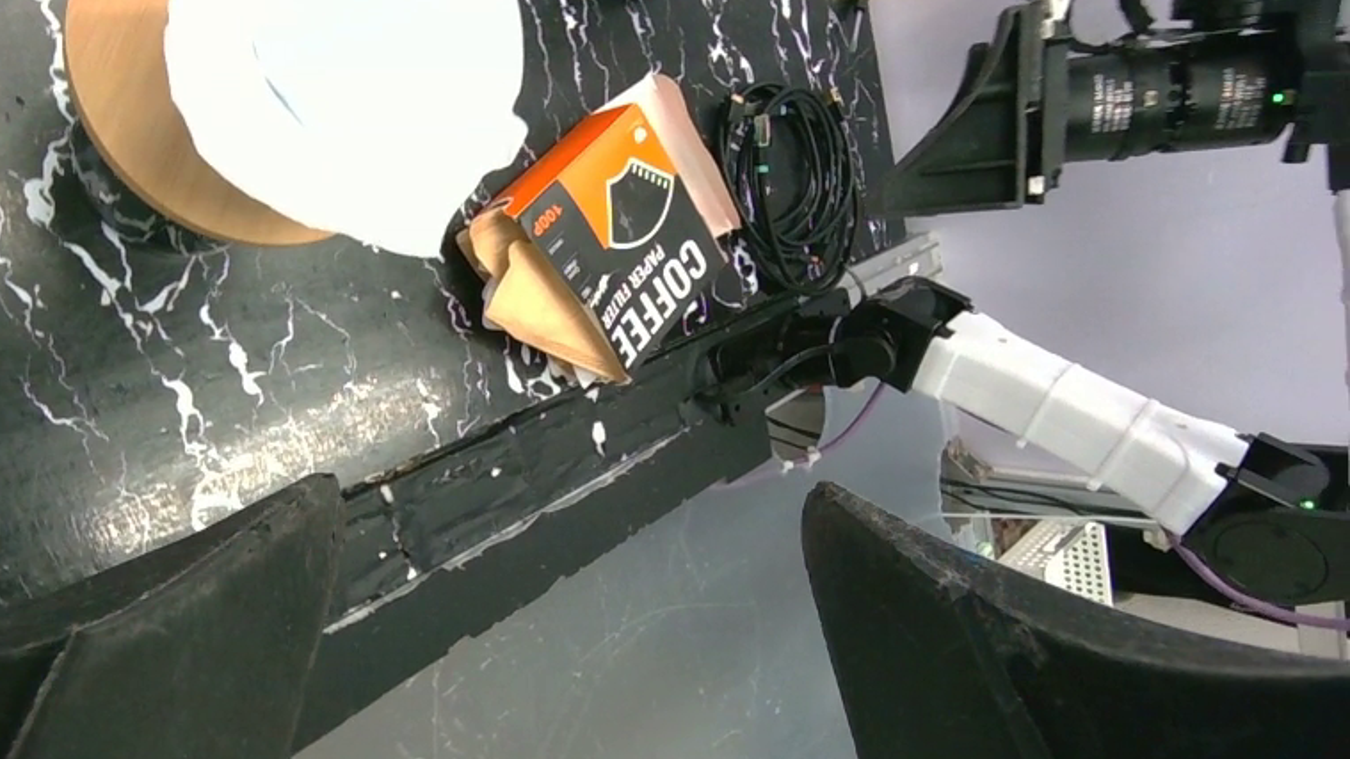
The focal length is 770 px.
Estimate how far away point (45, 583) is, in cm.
35.4
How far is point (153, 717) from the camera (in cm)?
8.2
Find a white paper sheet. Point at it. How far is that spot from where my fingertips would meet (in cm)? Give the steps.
Where the fingertips would meet: at (569, 481), depth ≈ 14.9 cm
White paper sheet: at (342, 54), depth ≈ 25.7 cm
Ahead = object depth - fingertip depth = 25.7 - 14.9 = 10.8 cm
Right of the fingertips ≈ -7.8 cm
Down from the fingertips ≈ -13.0 cm
Total distance = sqrt(ahead^2 + right^2 + down^2) = sqrt(10.8^2 + (-7.8)^2 + (-13.0)^2) = 18.6 cm
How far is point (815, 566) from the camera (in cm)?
13.8
